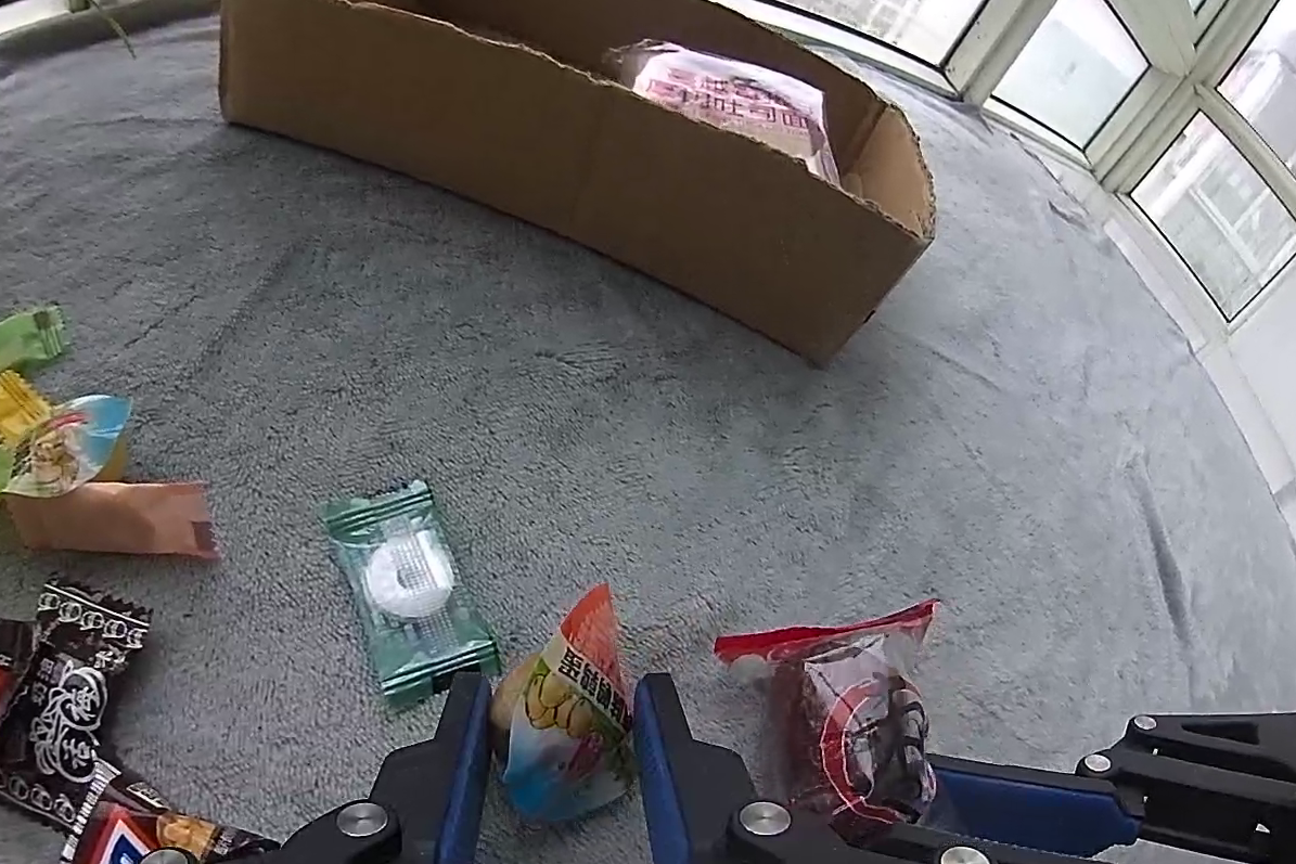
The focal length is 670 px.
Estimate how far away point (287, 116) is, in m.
0.191
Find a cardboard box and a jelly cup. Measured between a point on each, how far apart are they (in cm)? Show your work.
Cardboard box: pixel (576, 159), depth: about 18.0 cm
Jelly cup: pixel (564, 732), depth: about 10.5 cm
Offset across the image: about 14.3 cm
Depth offset = 18.0 - 10.5 = 7.5 cm
Distance = sqrt(offset across the image^2 + depth offset^2) = sqrt(14.3^2 + 7.5^2) = 16.1 cm
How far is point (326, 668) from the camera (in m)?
0.127
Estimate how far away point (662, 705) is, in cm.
10.5
